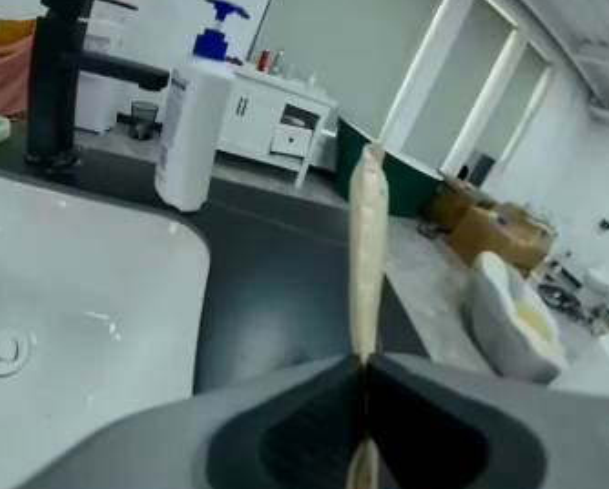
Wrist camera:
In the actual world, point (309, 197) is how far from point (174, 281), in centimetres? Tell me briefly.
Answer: Close to 202 cm.
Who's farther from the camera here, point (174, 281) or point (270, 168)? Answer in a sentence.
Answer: My answer is point (270, 168).
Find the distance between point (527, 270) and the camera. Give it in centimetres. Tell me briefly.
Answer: About 209 cm from the camera.
